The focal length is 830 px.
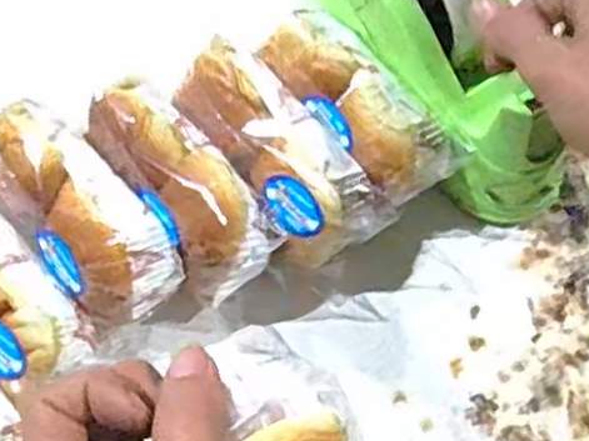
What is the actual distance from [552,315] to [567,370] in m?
0.031

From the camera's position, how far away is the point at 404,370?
0.461 meters

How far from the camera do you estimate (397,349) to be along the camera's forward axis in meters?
0.465

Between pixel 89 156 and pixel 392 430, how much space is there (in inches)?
8.64

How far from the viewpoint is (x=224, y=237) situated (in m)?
0.419

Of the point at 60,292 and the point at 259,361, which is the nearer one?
the point at 60,292

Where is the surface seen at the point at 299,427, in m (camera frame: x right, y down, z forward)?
(0.002, 0.069, 0.277)

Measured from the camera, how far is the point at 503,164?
1.429ft

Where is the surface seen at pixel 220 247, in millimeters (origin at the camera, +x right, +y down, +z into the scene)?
(-37, 14, 420)

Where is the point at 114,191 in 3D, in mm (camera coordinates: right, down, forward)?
(-93, -15, 430)

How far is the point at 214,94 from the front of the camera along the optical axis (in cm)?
45.4

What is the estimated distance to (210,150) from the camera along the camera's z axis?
17.32 inches

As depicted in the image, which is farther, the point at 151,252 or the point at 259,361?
the point at 259,361

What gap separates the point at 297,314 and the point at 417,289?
7.0cm

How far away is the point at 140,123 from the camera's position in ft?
1.438

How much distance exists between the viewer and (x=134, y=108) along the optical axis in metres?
0.439

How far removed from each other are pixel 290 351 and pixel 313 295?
0.034 metres

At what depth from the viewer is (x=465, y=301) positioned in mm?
475

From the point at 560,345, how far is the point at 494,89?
5.87 inches

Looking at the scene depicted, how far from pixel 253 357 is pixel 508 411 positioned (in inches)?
5.60
